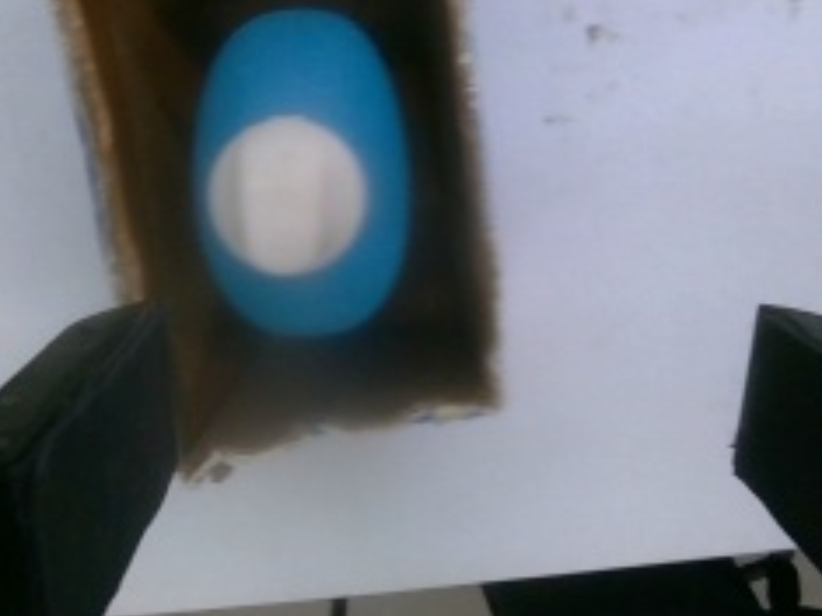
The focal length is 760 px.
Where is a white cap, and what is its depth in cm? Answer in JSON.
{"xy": [288, 194], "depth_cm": 15.3}
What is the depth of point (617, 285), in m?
0.358
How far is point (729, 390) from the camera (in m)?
0.365
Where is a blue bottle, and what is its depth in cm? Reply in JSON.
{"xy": [306, 271], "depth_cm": 15.8}
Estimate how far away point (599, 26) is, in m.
0.339
